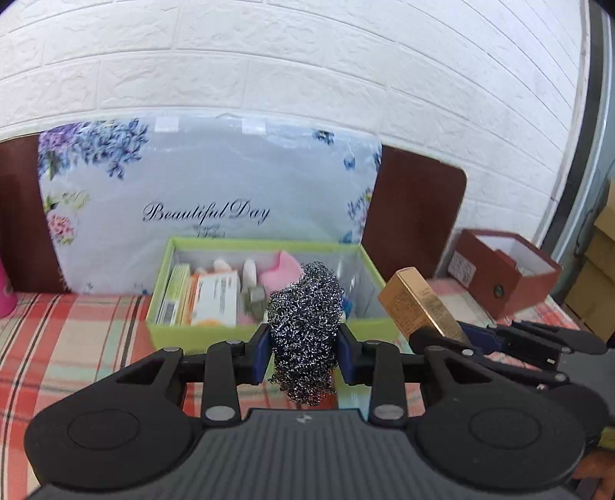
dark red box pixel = <504, 285>
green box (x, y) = <181, 335>
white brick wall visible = True
